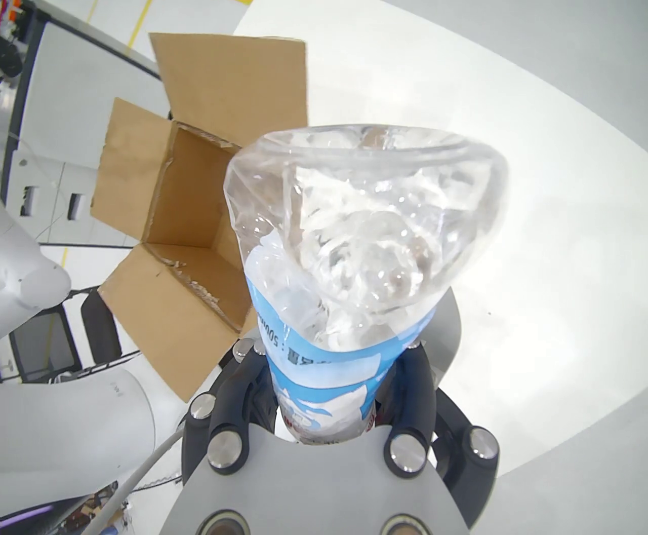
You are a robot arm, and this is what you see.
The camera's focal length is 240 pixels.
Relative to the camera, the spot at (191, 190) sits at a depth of 48.2 cm.
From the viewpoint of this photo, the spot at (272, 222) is 6.9 cm away.
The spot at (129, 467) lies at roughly 42.3 cm from the camera.
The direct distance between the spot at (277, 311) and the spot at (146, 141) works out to 52.1 cm.
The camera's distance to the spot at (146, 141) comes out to 41.6 cm.
